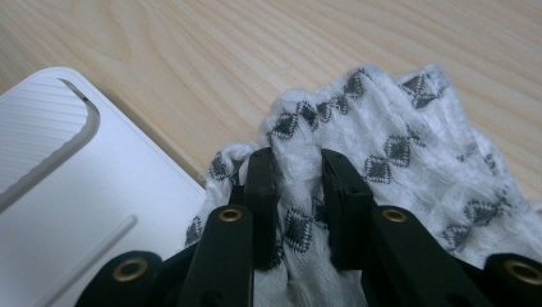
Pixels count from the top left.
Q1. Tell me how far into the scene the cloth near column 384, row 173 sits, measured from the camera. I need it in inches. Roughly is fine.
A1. Looks like 4 inches.

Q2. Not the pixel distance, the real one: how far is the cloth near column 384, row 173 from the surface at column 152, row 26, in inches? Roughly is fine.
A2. My estimate is 6 inches.

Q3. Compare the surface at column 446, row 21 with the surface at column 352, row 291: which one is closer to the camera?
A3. The surface at column 352, row 291, by the look of it.

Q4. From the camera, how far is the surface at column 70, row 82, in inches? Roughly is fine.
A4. 6 inches.

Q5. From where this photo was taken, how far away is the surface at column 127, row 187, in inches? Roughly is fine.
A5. Estimated at 5 inches.

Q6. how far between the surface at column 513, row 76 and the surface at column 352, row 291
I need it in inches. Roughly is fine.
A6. About 5 inches.

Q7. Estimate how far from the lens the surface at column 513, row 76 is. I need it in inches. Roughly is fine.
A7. Close to 5 inches.

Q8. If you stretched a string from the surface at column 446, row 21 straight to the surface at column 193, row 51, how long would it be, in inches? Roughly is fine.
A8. Close to 6 inches.

